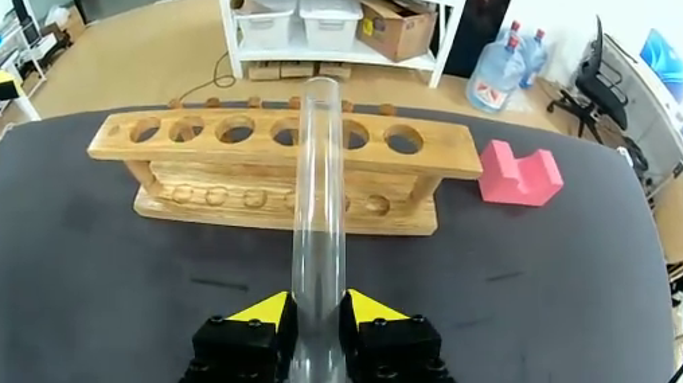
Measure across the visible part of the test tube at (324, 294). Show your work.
True span ≈ 2.0 cm
Opposite edges: (293, 294), (343, 294)
Span in pixels = 343 - 293 = 50 px
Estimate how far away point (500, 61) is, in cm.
116.3
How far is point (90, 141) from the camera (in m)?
0.243
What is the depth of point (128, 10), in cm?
230.3
